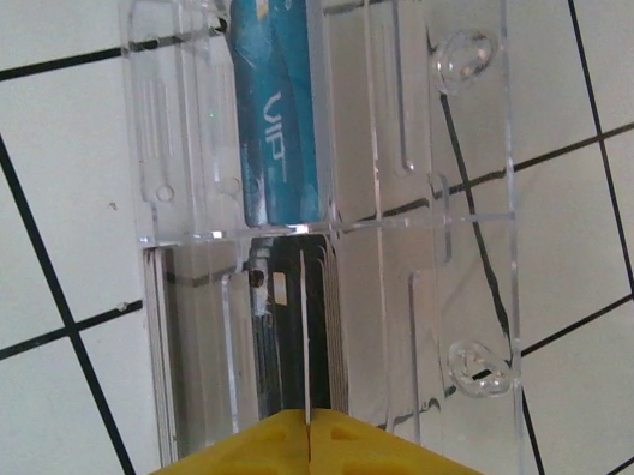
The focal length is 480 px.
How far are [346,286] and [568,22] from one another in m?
0.200

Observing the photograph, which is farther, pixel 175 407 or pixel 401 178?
pixel 401 178

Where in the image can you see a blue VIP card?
(279, 100)

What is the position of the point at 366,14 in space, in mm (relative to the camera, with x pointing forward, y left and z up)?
(231, -23, 106)

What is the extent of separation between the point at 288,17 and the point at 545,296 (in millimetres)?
211

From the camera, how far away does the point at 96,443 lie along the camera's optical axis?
7.27 inches

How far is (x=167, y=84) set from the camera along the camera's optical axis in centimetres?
19.6

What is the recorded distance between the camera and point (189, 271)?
0.650 ft

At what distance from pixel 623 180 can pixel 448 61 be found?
13.8 cm

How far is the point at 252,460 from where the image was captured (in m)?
0.069

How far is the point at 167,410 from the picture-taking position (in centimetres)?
19.4

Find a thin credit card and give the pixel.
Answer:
(305, 328)

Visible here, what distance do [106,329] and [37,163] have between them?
70 millimetres

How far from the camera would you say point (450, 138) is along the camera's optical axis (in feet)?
0.815

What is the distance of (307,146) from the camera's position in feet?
0.490

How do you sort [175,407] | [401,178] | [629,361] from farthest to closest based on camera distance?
[629,361] > [401,178] > [175,407]

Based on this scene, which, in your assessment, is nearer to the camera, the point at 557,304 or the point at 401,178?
the point at 401,178

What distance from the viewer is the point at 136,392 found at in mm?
191

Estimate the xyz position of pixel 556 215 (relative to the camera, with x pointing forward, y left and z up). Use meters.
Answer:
(0.275, -0.136, 0.012)
